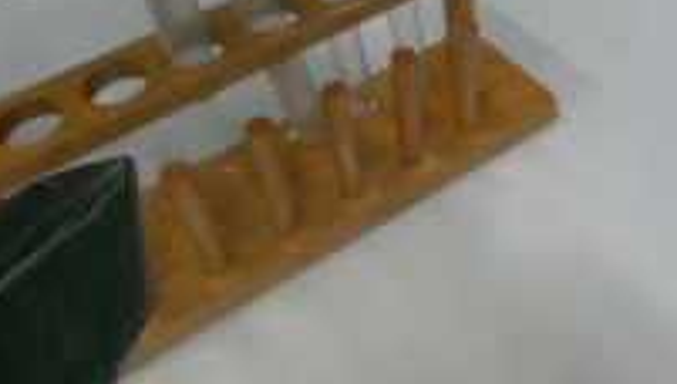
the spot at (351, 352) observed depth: 27.4 centimetres.
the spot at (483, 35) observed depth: 38.0 centimetres.
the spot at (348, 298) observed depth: 28.9 centimetres.
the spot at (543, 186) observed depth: 30.9 centimetres.
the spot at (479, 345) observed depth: 26.7 centimetres.
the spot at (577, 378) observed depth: 25.3 centimetres.
